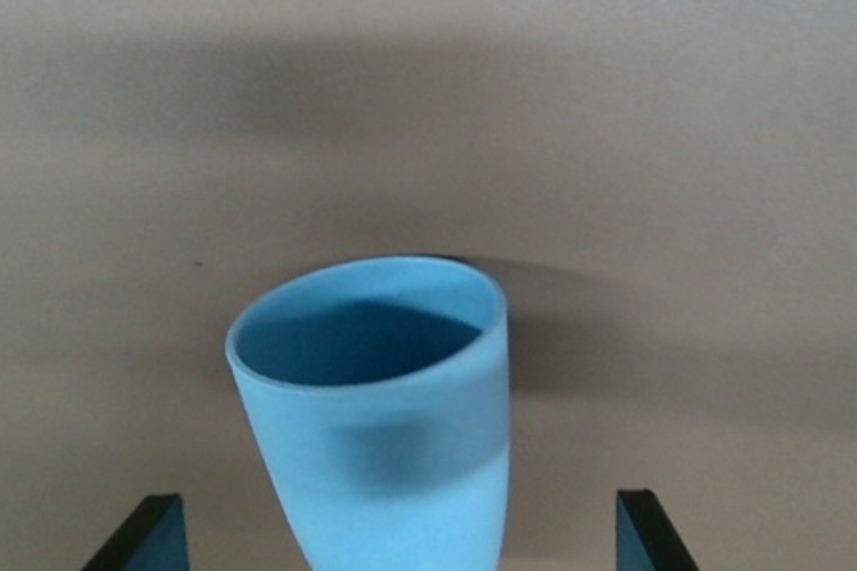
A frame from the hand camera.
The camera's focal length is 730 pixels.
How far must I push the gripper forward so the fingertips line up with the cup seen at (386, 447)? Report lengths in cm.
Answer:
3.2 centimetres
